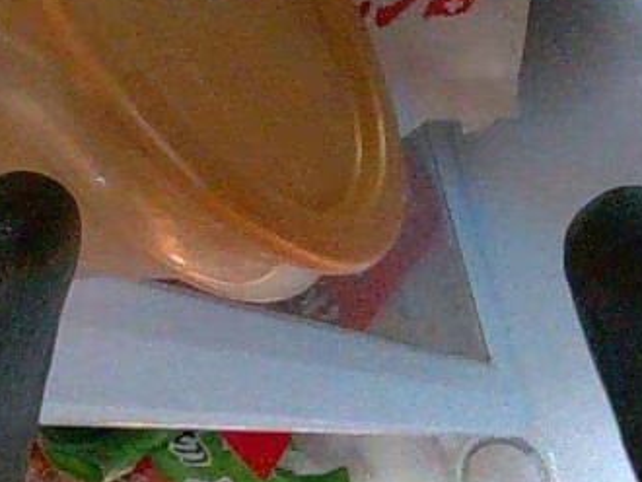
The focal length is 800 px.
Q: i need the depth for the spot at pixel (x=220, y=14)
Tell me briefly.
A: That's 17.2 cm.
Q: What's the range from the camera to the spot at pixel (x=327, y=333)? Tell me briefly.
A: I'd say 26.9 cm.
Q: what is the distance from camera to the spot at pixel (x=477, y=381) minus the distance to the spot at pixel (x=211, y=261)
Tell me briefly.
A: It's 23.5 cm farther away.
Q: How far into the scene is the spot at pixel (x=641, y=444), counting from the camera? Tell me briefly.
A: 8.9 cm, roughly.
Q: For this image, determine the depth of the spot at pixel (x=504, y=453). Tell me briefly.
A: The spot at pixel (x=504, y=453) sits about 43.4 cm away.
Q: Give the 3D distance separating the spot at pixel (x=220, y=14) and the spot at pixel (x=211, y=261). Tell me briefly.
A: Around 6.1 cm.
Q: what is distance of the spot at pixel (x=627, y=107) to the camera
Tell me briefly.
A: Approximately 41.8 cm.
